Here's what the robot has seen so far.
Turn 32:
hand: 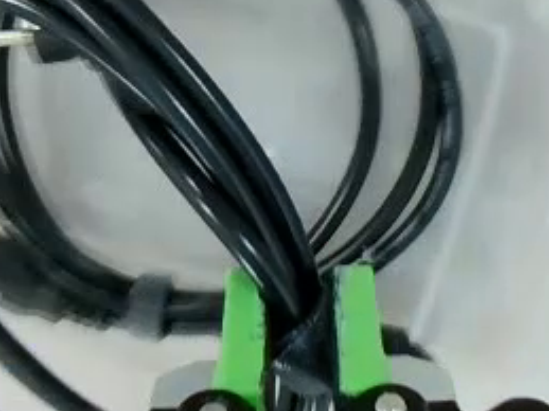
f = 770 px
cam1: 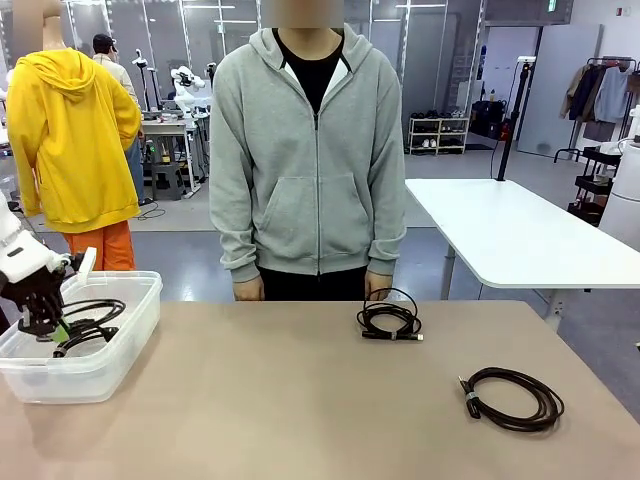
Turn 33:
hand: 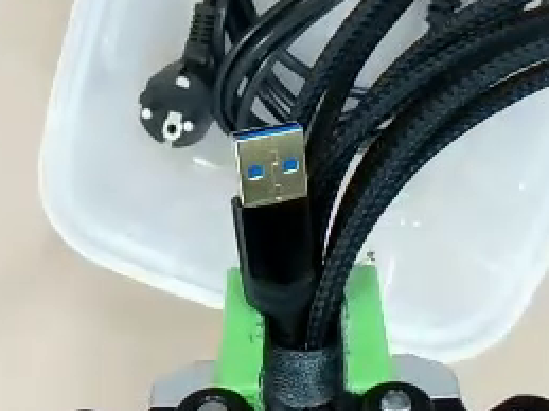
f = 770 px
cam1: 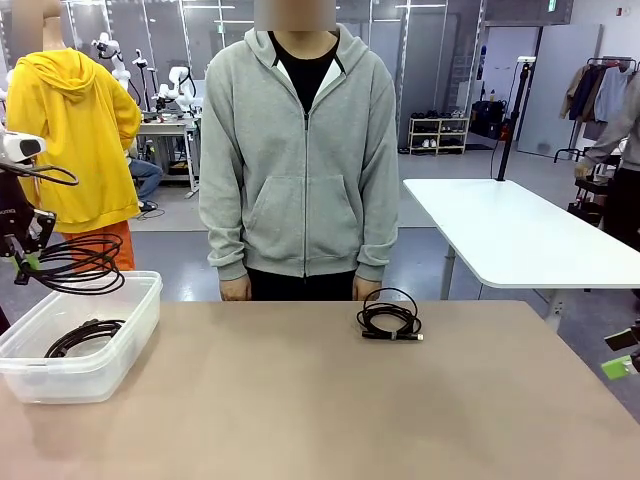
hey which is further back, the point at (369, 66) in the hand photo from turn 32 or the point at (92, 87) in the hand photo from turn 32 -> In terms of distance to the camera, between the point at (369, 66) in the hand photo from turn 32 and the point at (92, 87) in the hand photo from turn 32 the larger belongs to the point at (92, 87) in the hand photo from turn 32.
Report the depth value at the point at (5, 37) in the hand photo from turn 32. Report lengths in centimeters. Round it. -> The distance from the camera to the point at (5, 37) in the hand photo from turn 32 is 24 centimetres.
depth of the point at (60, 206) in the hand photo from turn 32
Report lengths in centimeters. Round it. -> The distance from the camera to the point at (60, 206) in the hand photo from turn 32 comes out to 27 centimetres.
